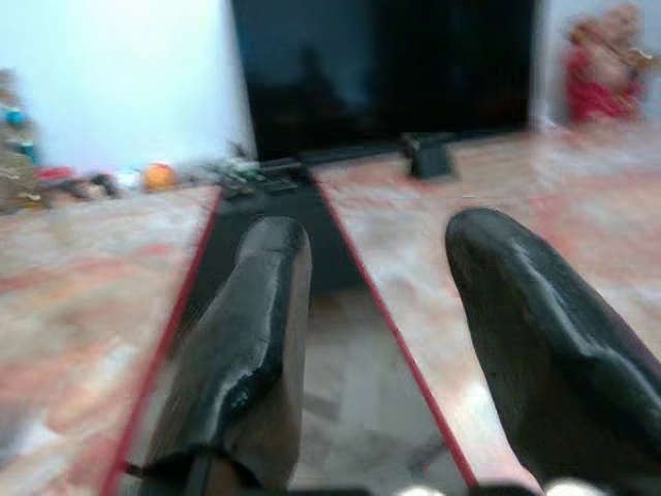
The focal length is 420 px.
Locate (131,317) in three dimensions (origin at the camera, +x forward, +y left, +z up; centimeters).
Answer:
(41.5, 19.5, -7.4)

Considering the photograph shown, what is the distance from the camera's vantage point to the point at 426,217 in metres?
0.57

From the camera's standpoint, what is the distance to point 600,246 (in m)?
0.43

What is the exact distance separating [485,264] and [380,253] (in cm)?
40.0

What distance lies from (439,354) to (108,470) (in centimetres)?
23.0

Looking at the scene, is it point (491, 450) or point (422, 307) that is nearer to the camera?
point (491, 450)

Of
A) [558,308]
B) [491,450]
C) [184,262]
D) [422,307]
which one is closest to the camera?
[558,308]

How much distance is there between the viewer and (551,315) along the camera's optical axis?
6.1cm

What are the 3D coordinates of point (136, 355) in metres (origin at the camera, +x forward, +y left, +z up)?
(0.355, 0.163, -0.096)

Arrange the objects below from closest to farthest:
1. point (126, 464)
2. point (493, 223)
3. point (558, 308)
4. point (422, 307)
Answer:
point (558, 308)
point (493, 223)
point (126, 464)
point (422, 307)

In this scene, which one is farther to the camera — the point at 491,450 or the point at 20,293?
the point at 20,293

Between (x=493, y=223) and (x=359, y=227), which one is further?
(x=359, y=227)

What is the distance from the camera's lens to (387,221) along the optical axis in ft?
1.86

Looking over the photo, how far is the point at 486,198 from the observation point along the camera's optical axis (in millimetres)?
605

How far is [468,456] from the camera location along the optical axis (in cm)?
22.8

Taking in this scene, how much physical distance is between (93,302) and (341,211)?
35.2cm

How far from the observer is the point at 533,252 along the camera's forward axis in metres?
0.07

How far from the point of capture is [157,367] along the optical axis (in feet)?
1.17

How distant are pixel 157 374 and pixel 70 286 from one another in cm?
22.7

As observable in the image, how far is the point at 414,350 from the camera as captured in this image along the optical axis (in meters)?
0.31

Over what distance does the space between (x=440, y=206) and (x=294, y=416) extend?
57.0 centimetres

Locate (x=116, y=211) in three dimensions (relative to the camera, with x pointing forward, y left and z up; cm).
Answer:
(83.9, 42.6, 6.6)

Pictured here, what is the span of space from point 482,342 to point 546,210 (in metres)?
0.52
